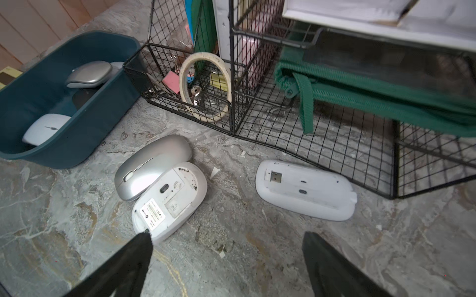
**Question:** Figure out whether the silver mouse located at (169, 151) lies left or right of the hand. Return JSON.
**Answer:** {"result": "left"}

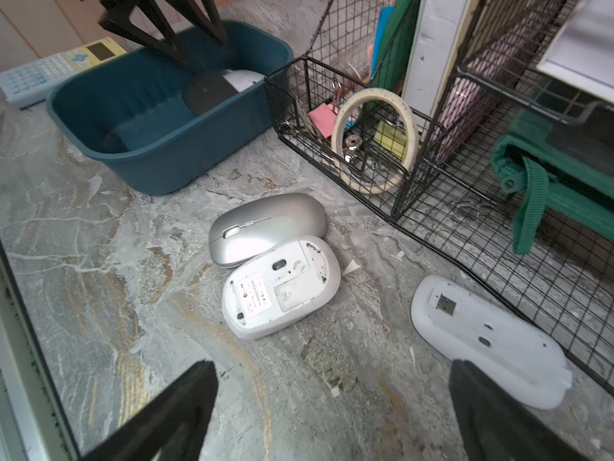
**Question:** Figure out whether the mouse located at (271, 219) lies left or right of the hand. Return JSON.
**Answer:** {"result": "left"}

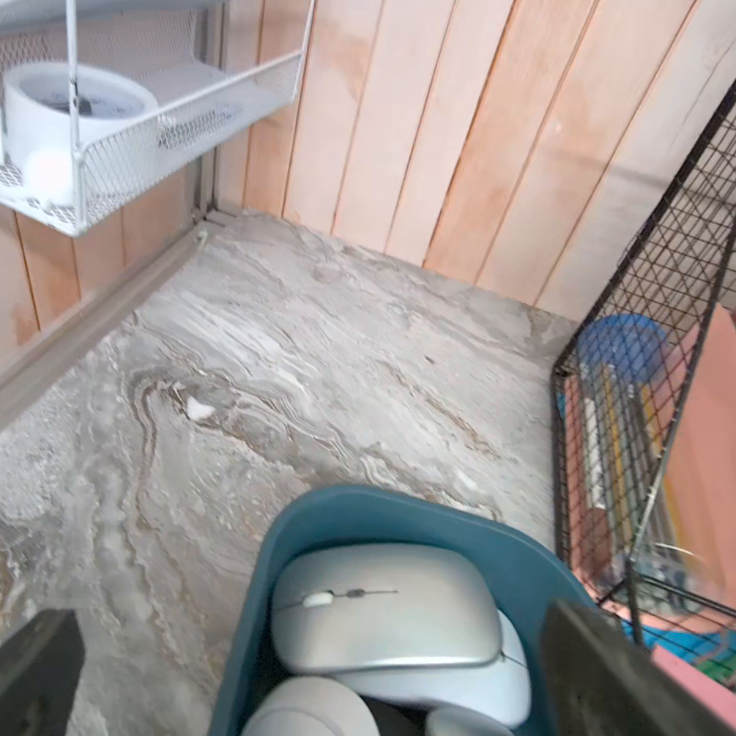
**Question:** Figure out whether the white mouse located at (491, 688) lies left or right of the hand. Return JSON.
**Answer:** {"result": "right"}

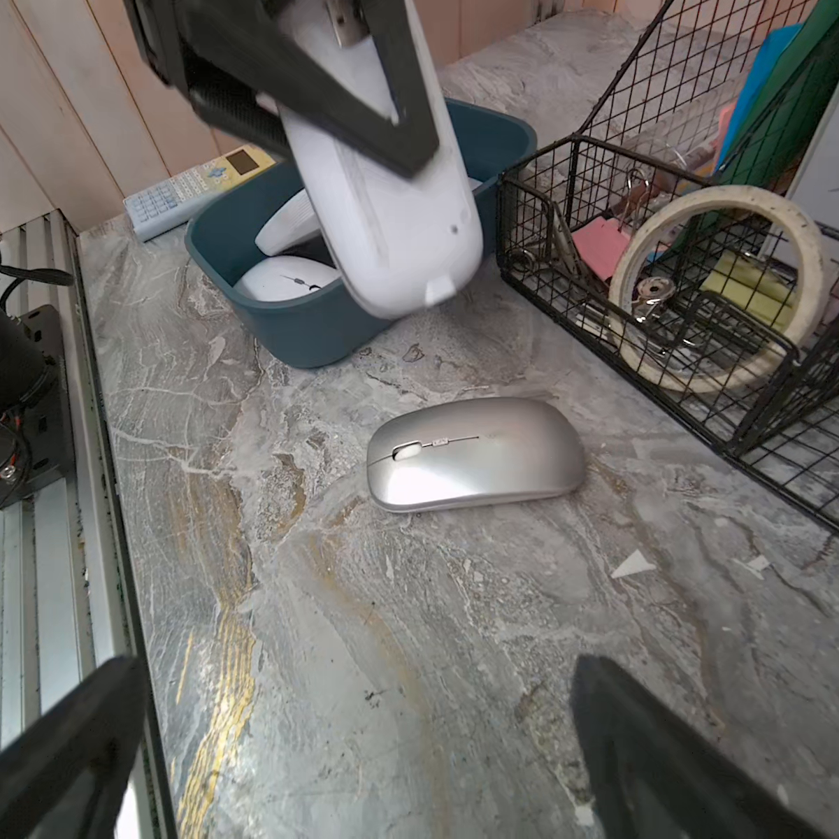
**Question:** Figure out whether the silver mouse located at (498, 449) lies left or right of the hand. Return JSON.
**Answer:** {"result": "right"}

